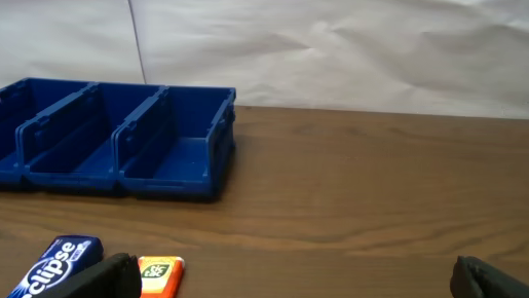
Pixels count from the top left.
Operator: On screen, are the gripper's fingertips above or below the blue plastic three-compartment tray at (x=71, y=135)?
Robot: below
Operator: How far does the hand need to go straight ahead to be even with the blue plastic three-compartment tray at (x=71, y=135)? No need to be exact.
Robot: 0.30 m
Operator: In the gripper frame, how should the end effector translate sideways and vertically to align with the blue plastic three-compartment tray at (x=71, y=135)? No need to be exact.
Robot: left 0.29 m, then down 0.10 m
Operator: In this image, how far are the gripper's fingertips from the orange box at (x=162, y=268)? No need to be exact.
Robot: 0.23 m
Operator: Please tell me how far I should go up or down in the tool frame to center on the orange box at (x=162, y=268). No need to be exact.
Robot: down 0.14 m
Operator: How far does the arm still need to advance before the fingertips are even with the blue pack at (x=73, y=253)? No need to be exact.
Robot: 0.13 m
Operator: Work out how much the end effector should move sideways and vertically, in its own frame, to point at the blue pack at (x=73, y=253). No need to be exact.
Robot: left 0.19 m, then down 0.13 m
